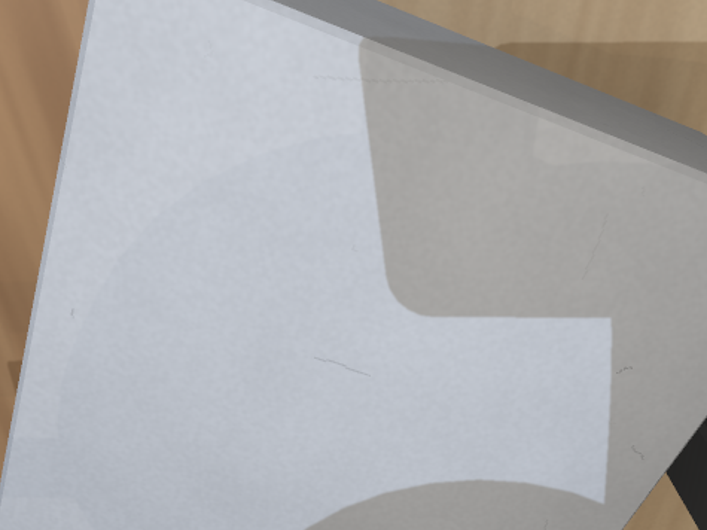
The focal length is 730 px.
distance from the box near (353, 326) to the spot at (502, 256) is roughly 18 mm
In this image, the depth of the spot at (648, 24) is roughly 106 mm.
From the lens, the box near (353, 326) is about 80 mm away.
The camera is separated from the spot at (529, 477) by 89 mm.
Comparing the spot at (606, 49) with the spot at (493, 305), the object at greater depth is the spot at (606, 49).
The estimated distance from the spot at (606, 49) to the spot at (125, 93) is 71 mm.
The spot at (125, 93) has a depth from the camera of 70 mm.
